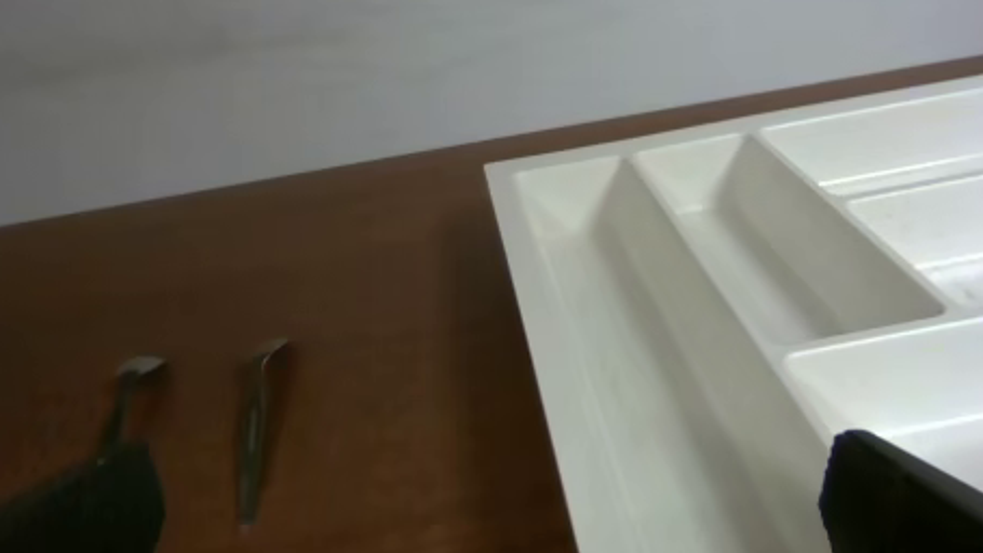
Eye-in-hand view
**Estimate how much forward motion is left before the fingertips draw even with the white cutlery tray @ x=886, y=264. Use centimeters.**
20.8 centimeters

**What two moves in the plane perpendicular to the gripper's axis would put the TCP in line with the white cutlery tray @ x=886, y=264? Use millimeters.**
Right 178 millimeters, then down 84 millimeters

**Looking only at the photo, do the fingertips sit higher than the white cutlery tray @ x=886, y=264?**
No

